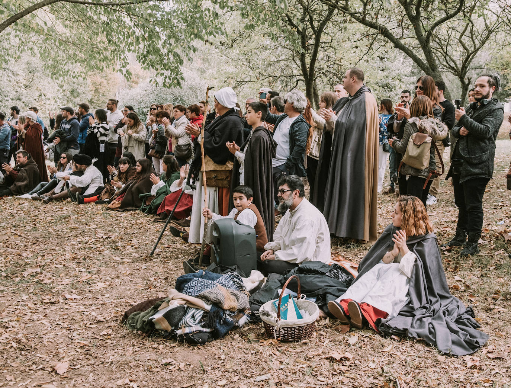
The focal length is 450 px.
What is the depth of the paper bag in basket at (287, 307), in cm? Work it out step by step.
Edges: (283, 296), (294, 319)
Real size: about 20.9 cm
Size in pixels = sqrt((294 - 283)^2 + (319 - 296)^2) = 25 px
Depth = focal length * real size / size in pixels = 450 * 20.9 / 25 = 376.2 cm
